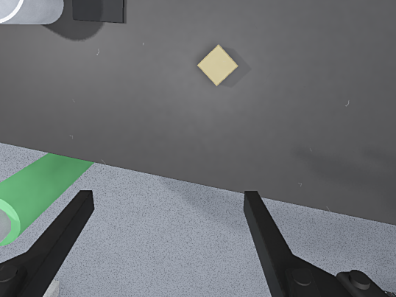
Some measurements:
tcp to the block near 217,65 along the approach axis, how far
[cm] 21.1 cm.
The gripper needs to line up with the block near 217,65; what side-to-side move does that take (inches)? 1.7 in right.
